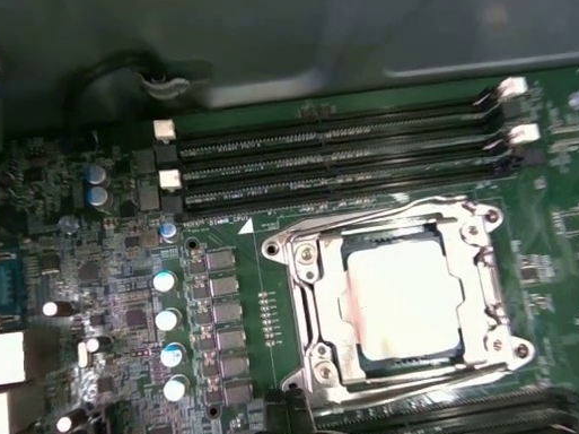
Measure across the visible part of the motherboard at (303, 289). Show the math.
Actual size ≈ 12.8 cm
Edge pixels: (290, 102), (313, 411)
Apparent size = √((313 − 290)² + (411 − 102)²) = 310 px
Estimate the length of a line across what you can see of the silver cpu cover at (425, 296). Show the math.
Actual size ≈ 8.4 cm
Edge pixels: (296, 320), (498, 284)
Apparent size = √((498 − 296)² + (320 − 284)²) = 205 px
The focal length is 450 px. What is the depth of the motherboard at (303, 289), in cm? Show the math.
Depth = focal length × actual size / apparent size = 450 × 12.8 / 310 = 18.6 cm
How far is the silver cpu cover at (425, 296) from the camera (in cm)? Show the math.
Depth = focal length × actual size / apparent size = 450 × 8.4 / 205 = 18.4 cm
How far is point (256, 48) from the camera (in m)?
0.16
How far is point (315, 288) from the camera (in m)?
0.18
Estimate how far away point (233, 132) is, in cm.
18.9
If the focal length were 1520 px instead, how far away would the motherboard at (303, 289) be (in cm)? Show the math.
Depth = focal length × actual size / apparent size = 1520 × 12.8 / 310 = 62.8 cm
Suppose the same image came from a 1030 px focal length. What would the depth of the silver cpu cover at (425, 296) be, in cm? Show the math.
Depth = focal length × actual size / apparent size = 1030 × 8.4 / 205 = 42.2 cm
